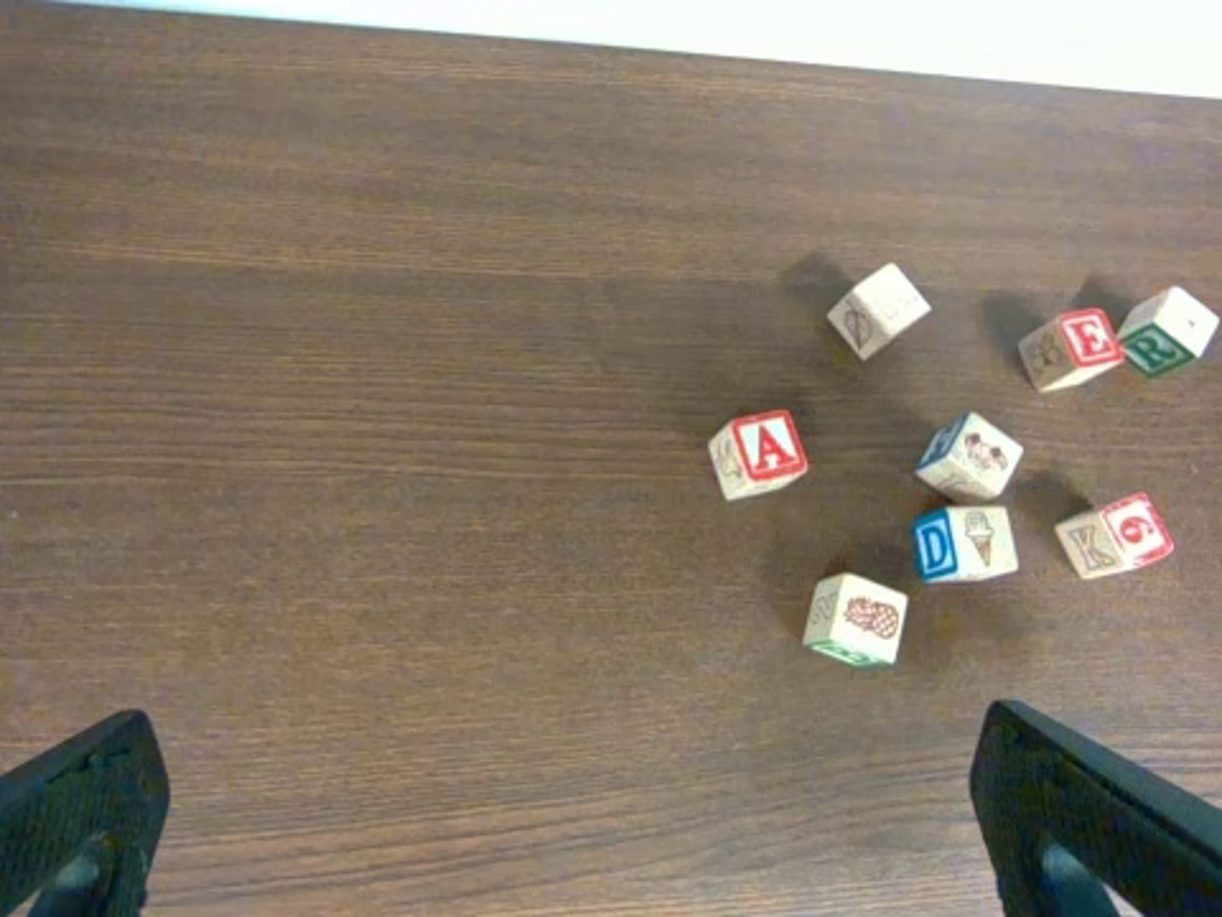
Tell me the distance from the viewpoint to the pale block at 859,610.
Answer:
Roughly 35.4 centimeters from the viewpoint.
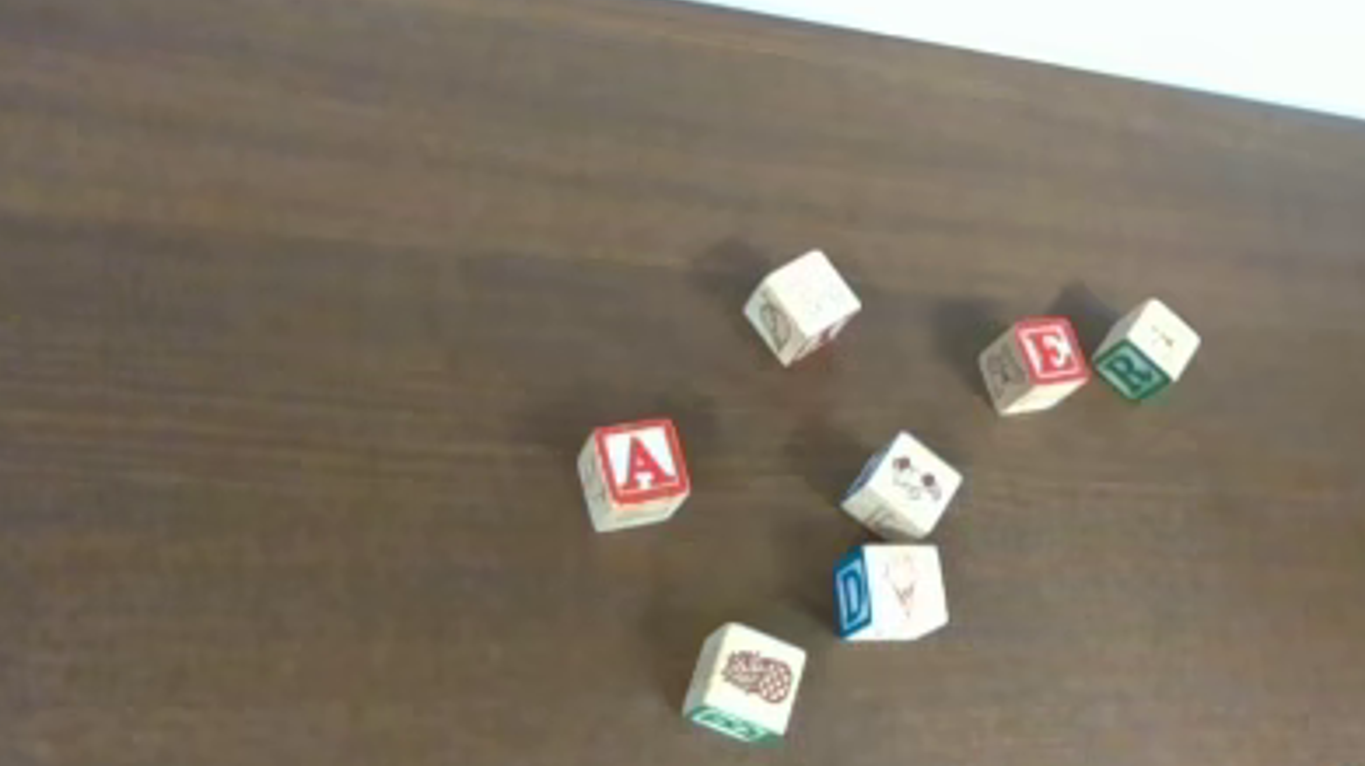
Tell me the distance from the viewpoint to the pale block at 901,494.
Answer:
Roughly 43.7 centimeters from the viewpoint.
